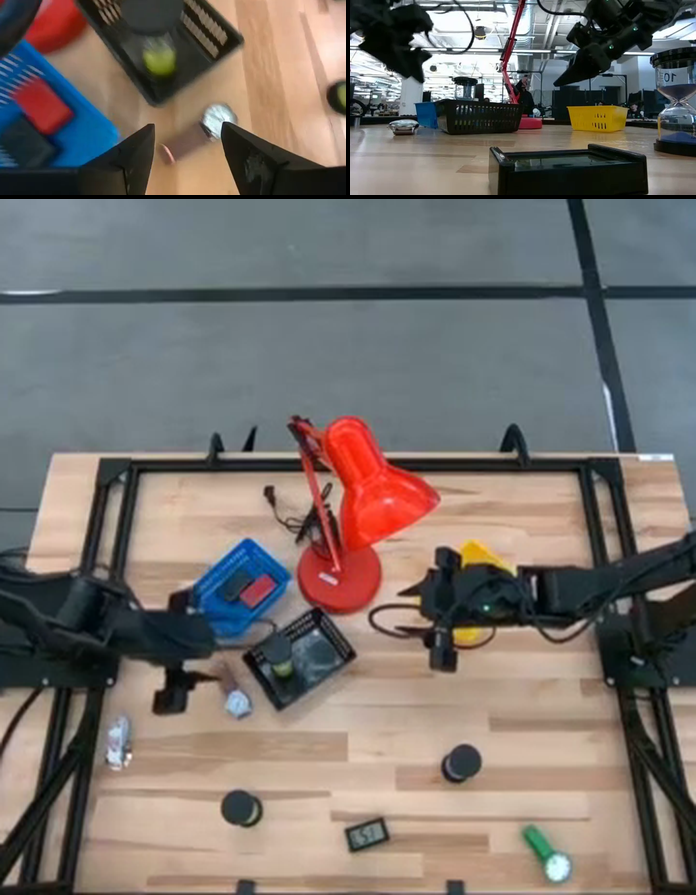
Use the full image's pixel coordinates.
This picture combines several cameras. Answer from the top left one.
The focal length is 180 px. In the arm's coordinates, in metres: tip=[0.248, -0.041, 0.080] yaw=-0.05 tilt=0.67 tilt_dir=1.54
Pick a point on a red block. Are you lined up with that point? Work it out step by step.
Red block: at (44, 105)
Spot straight below the gripper: (185, 141)
Offset right in the picture ≈ -0.154 m
Offset up in the picture ≈ 0.037 m
Picture right, in the arm's axes = (cos(yaw), sin(yaw)) = (cos(-0.05), sin(-0.05)) = (0.999, -0.050)
Picture up, in the arm's axes = (-sin(yaw), cos(yaw)) = (0.050, 0.999)
Move = offset right × picture right + offset up × picture up = -0.154 × (0.999, -0.050) + 0.037 × (0.050, 0.999) = (-0.152, 0.045) m
New position = tip + move = (0.248, -0.041) + (-0.152, 0.045) = (0.096, 0.004) m
Distance to move = √((-0.152)² + 0.045²) = 0.159 m
Lined up (within 0.02 m)? 0.159 ≥ 0.02, so no
